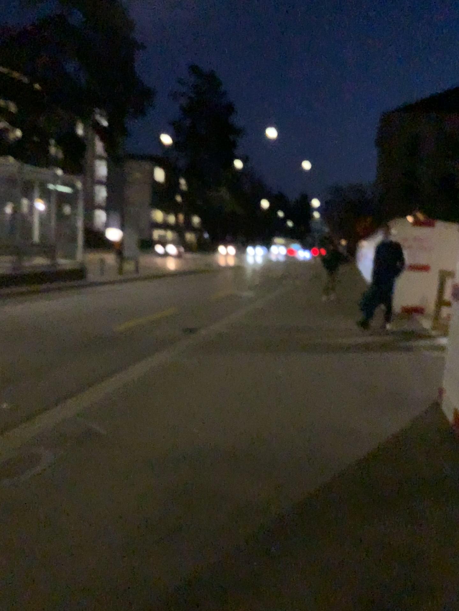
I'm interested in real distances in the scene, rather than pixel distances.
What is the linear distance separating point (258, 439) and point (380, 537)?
1294 mm

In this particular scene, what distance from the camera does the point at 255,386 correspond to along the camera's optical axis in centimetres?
498

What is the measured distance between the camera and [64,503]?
8.49 feet

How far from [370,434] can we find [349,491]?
1.01 m

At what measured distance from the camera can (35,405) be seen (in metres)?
4.20

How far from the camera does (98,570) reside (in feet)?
6.81

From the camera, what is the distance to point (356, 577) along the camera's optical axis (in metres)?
2.12

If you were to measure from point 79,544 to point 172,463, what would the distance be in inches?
37.0

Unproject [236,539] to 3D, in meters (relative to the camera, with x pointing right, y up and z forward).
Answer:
(0.04, -1.09, 2.33)

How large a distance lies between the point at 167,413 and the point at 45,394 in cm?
124

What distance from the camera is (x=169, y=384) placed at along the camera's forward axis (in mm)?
4930

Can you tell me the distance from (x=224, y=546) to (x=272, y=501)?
50 cm

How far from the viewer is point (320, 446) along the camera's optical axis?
3.53 m

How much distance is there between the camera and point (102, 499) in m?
2.65

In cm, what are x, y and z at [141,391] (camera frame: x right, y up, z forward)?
(-79, -84, 465)

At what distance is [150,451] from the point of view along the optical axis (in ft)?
10.8

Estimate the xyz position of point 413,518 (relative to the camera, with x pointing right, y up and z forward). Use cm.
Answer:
(94, -112, 261)
